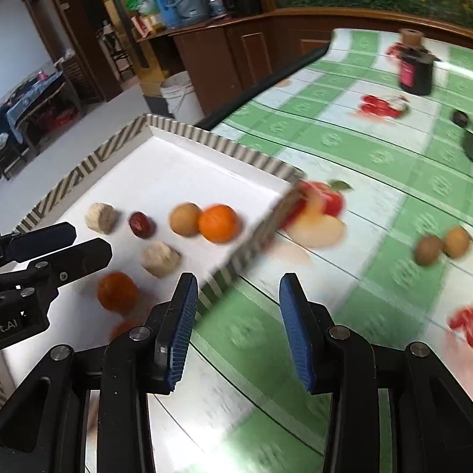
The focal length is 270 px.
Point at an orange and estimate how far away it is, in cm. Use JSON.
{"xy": [218, 225], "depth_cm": 20.4}
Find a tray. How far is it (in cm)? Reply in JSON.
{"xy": [159, 164], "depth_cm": 29.7}
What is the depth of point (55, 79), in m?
2.696
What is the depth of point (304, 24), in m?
1.004
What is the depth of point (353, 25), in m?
0.861
